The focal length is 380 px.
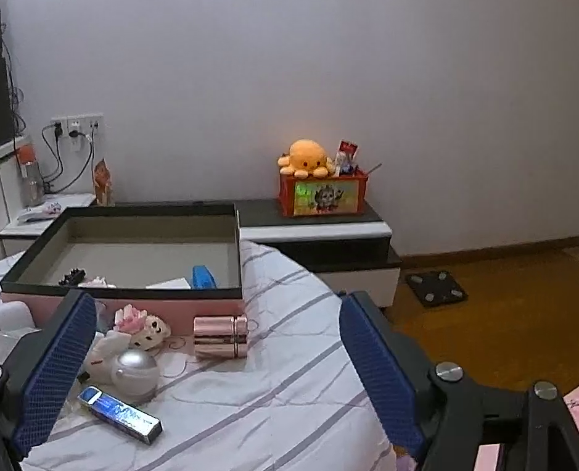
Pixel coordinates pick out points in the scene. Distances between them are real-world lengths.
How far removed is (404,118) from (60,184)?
60.88 inches

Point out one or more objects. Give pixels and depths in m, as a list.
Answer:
- striped white cloth (223,454): 0.257 m
- blue shiny pack (121,413): 0.268 m
- rose-gold cylinder (219,336): 0.348 m
- low cabinet (314,234): 1.332 m
- silver ball (135,370): 0.290 m

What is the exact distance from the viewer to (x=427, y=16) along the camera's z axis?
1.399m

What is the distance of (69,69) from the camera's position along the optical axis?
1.244 m

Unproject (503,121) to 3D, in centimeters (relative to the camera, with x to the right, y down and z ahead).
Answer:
(112.6, -53.5, 166.9)

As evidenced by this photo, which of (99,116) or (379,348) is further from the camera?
(99,116)

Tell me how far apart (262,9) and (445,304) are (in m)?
1.466

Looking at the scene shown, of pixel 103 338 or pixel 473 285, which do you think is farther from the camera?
pixel 473 285

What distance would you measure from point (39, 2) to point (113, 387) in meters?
1.582

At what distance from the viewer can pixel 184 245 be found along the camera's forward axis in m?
0.560

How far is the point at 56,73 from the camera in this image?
123.7cm

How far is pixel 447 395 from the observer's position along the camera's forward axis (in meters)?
0.075

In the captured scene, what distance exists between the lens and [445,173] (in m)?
1.730

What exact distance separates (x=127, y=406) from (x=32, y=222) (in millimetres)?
1249

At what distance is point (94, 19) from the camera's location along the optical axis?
1178 mm

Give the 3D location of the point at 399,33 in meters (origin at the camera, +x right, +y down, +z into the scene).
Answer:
(0.506, -0.832, 1.418)

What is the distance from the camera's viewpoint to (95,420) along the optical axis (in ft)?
0.877
